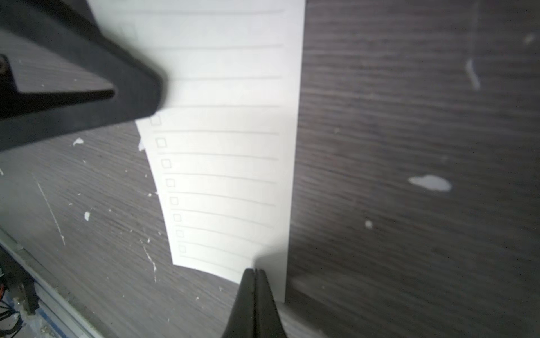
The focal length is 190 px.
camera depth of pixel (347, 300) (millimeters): 79
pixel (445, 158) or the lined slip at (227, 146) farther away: lined slip at (227, 146)
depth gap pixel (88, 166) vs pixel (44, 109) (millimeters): 82
